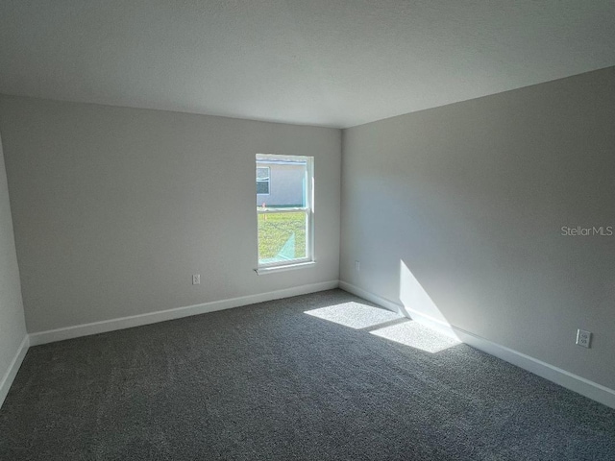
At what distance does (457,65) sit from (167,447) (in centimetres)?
291

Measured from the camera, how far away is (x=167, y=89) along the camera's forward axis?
266 centimetres

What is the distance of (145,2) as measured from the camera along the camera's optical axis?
141 centimetres

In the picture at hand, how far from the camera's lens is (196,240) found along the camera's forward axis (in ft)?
12.2

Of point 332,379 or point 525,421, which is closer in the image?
point 525,421

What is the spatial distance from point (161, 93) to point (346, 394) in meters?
2.80

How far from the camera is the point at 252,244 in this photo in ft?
13.4

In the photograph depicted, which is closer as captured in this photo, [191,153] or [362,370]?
[362,370]

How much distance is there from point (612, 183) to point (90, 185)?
418cm

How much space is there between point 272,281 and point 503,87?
10.4 ft

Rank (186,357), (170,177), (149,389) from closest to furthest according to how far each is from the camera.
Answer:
(149,389) → (186,357) → (170,177)

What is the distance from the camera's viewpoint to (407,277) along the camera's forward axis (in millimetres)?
3662

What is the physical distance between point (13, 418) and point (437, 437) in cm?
264

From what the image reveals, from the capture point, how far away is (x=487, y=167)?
2816 mm

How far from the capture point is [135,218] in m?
3.38

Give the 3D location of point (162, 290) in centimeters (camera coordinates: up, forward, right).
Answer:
(-66, 358, -158)

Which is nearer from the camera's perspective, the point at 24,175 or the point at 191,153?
the point at 24,175

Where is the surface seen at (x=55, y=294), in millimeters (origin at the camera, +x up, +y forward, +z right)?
(-603, 3098, -2381)

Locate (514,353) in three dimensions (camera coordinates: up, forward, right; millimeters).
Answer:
(-1023, 2719, 1716)

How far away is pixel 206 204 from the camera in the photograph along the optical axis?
3.72 m

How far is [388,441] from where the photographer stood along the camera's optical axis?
74.8 inches

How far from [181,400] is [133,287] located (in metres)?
1.61

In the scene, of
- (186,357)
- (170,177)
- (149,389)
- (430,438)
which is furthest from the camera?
(170,177)
